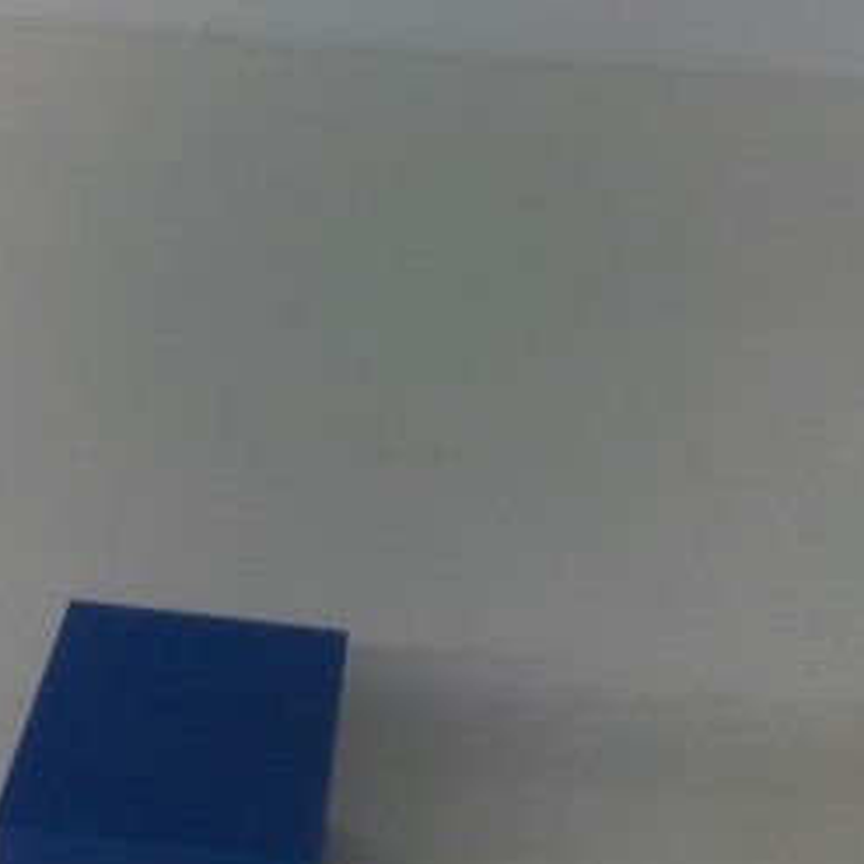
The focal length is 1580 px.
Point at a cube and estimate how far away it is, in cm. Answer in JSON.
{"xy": [173, 757], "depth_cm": 25.7}
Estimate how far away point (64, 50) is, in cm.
60.2
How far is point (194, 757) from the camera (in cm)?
25.8
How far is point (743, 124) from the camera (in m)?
0.592
